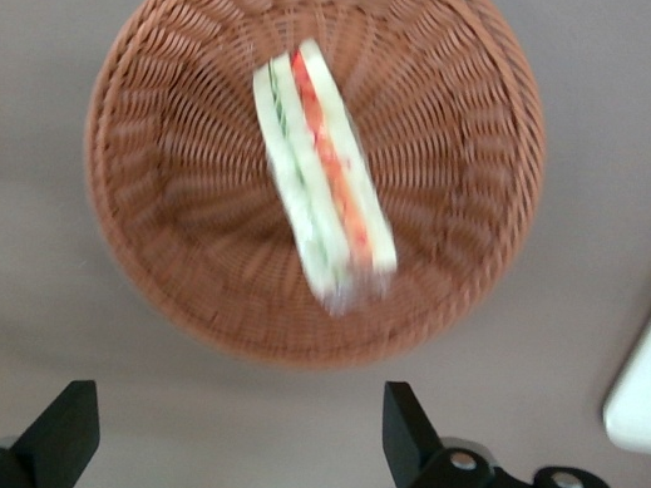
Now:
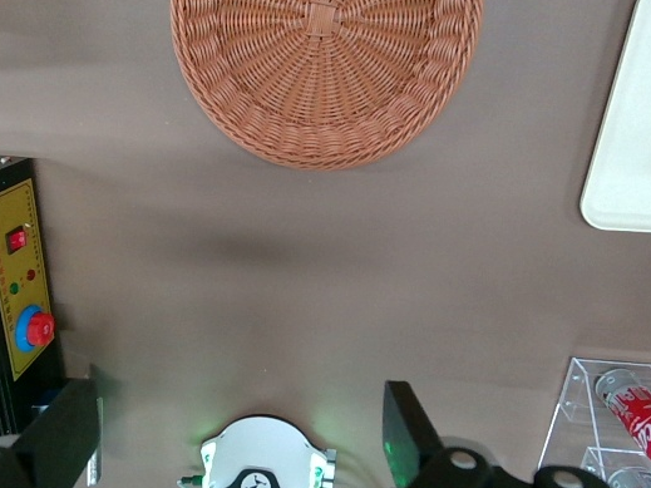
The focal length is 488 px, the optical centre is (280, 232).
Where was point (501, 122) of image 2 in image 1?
[528, 318]
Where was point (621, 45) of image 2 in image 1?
out of view
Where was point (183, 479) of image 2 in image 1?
out of view
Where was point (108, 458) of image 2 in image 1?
out of view
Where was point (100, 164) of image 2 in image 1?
out of view
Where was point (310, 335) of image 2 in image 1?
out of view
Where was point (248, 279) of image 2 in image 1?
[181, 451]
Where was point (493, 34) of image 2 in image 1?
[537, 215]
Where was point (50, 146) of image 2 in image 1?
out of view
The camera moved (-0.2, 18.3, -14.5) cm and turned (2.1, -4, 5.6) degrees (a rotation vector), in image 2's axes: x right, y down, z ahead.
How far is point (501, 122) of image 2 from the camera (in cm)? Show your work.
Same point in image 1: (528, 318)
Lens distortion: small
Corrected for the turn = (528, 318) rotated by (-2.1, 4, -5.6) degrees = (583, 313)
Parallax in y = 313 - 122 = 191 px
Pixels from centre = 313 - 232 = 81 px
Depth = (focal length * move down - pixels from centre * move ahead) / parallax = (488 * 18.3 - 81 * (-14.5)) / 191 = (8930.4 - (-1174.5)) / 191 = 10104.9 / 191 = 52.9 cm
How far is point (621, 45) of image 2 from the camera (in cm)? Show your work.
Same point in image 1: out of view, so can't triangulate
Depth ~ 48.9 cm
